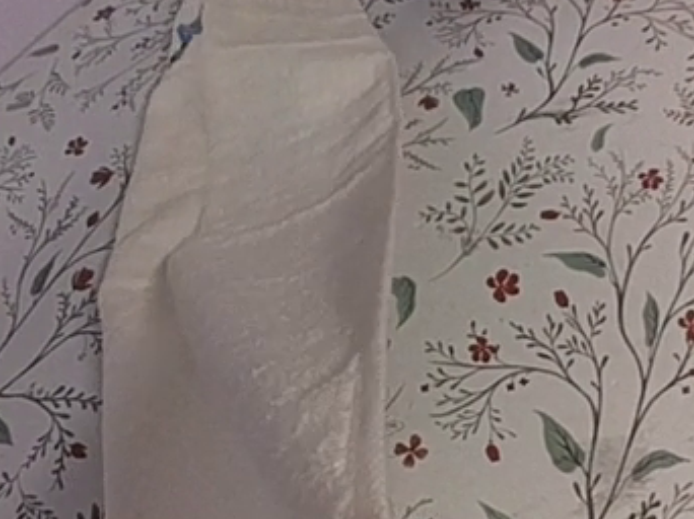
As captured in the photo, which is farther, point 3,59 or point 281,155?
point 3,59

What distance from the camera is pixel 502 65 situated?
0.41 m

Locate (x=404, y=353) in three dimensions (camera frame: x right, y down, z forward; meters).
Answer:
(0.027, 0.045, 0.324)

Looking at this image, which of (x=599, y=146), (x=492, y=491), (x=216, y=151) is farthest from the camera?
(x=216, y=151)

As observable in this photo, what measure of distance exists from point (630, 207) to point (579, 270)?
0.159ft

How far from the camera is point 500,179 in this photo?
36.5 centimetres

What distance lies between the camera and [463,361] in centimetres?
31.6

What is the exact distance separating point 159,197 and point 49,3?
25.5 cm

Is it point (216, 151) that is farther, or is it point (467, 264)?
point (216, 151)

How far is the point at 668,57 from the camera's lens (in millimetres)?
391

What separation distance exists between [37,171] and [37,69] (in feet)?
0.37

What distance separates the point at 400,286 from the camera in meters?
0.34

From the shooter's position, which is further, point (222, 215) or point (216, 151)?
point (216, 151)

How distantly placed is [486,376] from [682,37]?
0.27 meters

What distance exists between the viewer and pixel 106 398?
33.5 centimetres

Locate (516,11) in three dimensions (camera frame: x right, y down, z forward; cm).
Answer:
(11.3, -16.6, 43.3)

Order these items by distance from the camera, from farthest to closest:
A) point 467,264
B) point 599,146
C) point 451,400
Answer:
point 599,146
point 467,264
point 451,400

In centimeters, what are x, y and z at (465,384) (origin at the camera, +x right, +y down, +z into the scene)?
(5.4, 5.7, 31.0)

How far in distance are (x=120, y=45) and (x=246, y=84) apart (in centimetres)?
14.9

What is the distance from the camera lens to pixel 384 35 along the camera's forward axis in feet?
1.45

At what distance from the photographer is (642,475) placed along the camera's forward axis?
273mm

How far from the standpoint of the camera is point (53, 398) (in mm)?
343

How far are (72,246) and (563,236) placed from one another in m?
0.28
